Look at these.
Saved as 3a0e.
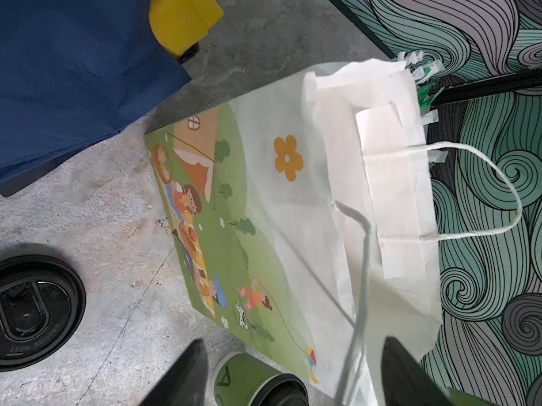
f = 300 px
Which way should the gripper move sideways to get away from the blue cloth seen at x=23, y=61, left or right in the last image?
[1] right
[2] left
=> [1] right
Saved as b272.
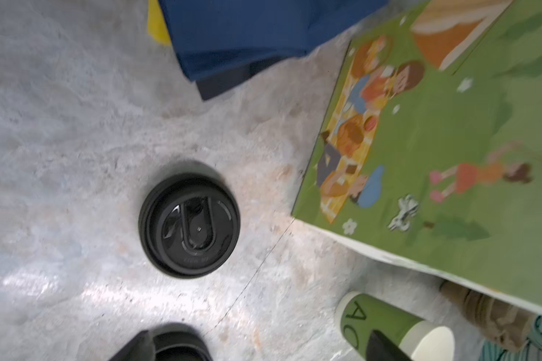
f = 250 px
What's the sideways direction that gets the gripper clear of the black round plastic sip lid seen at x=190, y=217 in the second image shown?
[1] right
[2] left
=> [1] right
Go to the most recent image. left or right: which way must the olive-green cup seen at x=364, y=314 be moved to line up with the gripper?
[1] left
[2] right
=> [1] left
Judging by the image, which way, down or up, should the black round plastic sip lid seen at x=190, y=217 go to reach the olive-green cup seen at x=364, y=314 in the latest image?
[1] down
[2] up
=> [1] down
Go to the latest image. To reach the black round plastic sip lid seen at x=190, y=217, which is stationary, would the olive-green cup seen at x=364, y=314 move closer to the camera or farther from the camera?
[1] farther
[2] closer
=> [2] closer
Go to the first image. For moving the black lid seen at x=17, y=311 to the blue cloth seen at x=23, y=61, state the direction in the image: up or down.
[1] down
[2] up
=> [2] up
